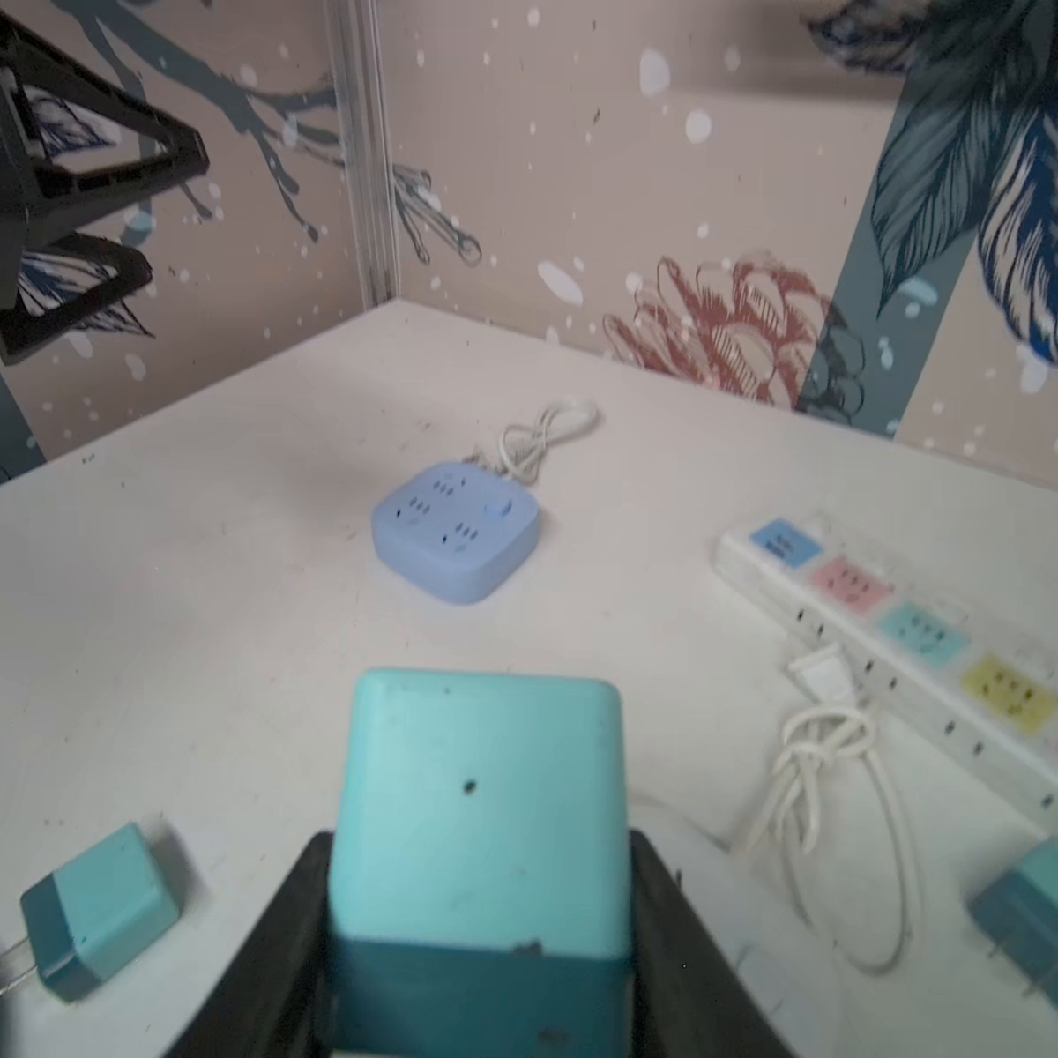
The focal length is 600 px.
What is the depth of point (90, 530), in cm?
44.7
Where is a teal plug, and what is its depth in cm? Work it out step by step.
Position in the image: (95, 912)
Edge pixels: (47, 875), (112, 976)
Span in pixels = √((112 - 47)² + (976 - 875)²) = 120 px
True span ≈ 4.6 cm
Distance = focal length × true span / span in pixels = 600 × 4.6 / 120 = 23.0 cm
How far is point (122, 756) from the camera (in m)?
0.310
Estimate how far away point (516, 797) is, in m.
0.080
